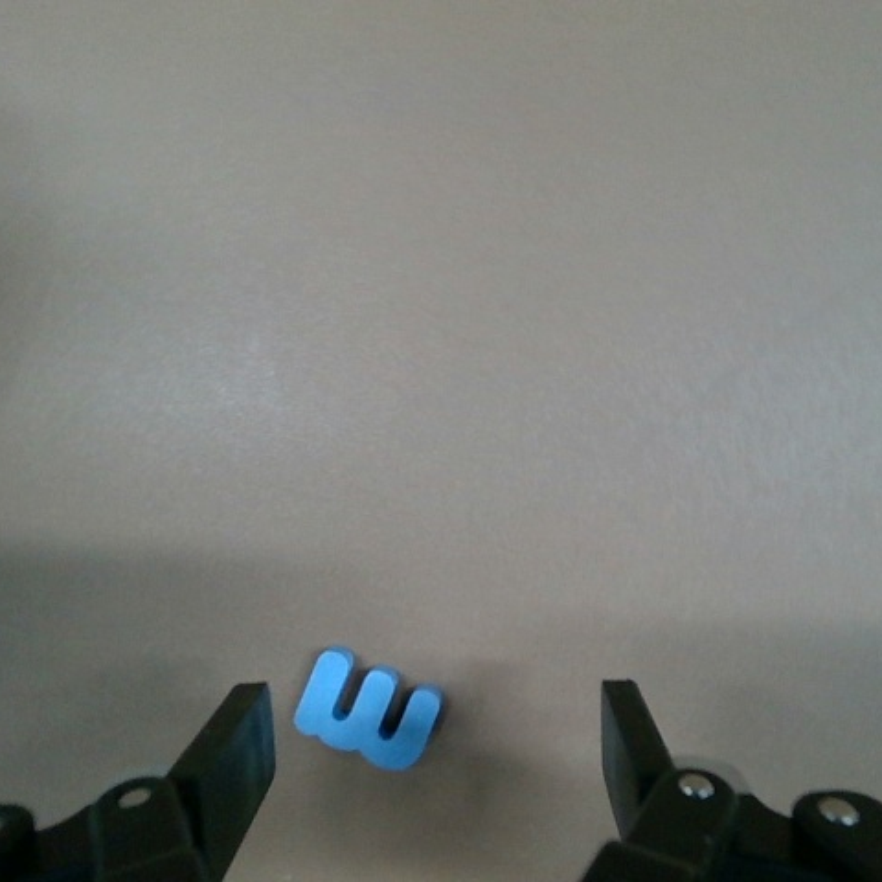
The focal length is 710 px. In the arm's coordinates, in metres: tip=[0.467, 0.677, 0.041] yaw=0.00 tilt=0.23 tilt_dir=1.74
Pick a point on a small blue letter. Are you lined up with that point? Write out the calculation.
Small blue letter: at (355, 726)
Spot straight below the gripper: (450, 666)
Error right in the picture: about -0.026 m
Error up in the picture: about -0.015 m
Picture right, in the arm's axes = (cos(yaw), sin(yaw)) = (cos(0.00), sin(0.00)) = (1.000, 0.000)
Picture up, in the arm's axes = (-sin(yaw), cos(yaw)) = (0.000, 1.000)
Move = error right * picture right + error up * picture up = -0.026 * (1.000, 0.000) + (-0.015) * (0.000, 1.000) = (-0.026, -0.015) m
Target = tip + move = (0.467, 0.677) + (-0.026, -0.015) = (0.441, 0.662) m
Length of the move = sqrt((-0.026)^2 + (-0.015)^2) = 0.030 m
Lined up (within 0.02 m)? 0.030 >= 0.02, so no
